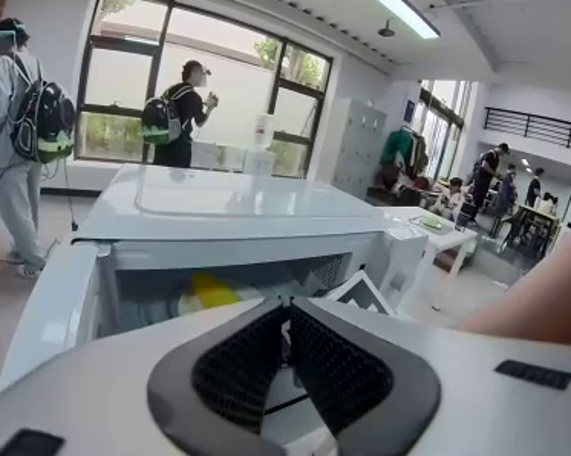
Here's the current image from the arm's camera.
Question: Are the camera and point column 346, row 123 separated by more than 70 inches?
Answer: yes

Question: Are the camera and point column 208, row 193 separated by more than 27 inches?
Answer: no

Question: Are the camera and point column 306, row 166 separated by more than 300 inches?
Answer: no

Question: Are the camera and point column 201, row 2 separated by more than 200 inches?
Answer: no

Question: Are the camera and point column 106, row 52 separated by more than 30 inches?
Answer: yes

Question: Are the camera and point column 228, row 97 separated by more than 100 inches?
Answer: yes

